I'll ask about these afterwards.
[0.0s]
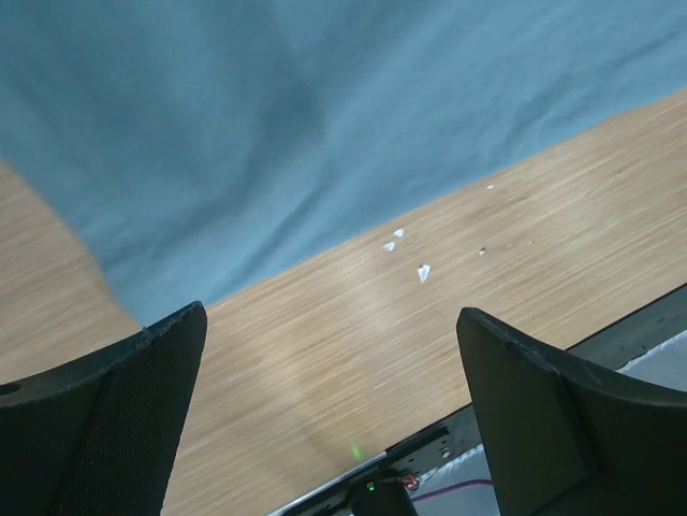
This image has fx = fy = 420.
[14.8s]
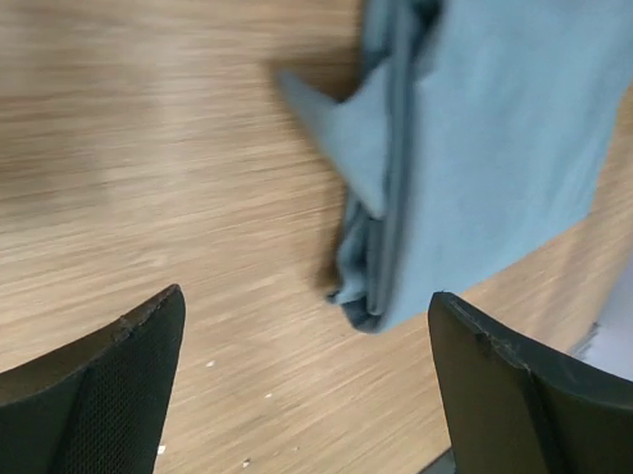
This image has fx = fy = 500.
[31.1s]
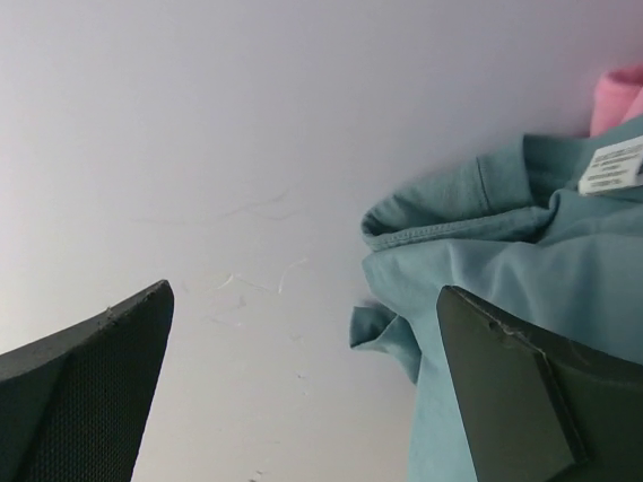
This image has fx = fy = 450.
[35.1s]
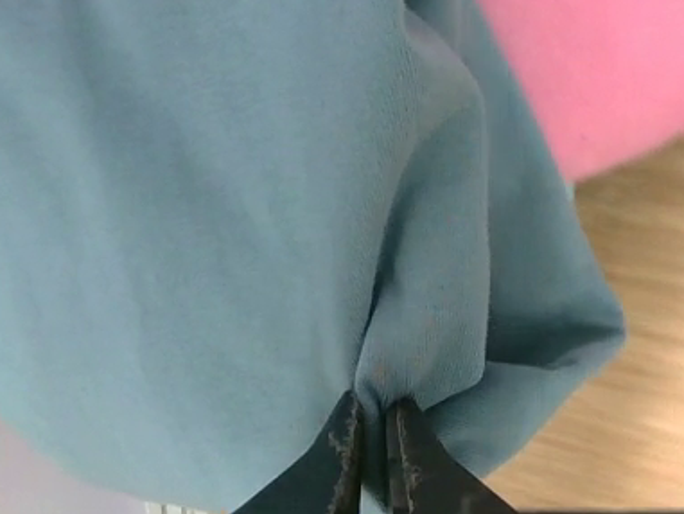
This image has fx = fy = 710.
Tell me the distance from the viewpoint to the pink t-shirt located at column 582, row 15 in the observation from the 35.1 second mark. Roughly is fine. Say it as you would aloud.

sixteen centimetres

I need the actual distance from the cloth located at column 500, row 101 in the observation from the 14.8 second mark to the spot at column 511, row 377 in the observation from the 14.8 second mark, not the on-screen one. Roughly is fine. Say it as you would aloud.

seventeen centimetres

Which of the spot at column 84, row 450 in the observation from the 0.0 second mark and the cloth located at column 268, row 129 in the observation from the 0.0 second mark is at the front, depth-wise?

the spot at column 84, row 450 in the observation from the 0.0 second mark

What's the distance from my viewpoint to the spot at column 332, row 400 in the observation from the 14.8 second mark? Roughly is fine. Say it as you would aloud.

thirty-four centimetres

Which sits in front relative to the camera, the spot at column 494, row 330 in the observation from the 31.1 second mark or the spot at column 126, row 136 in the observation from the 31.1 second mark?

the spot at column 494, row 330 in the observation from the 31.1 second mark

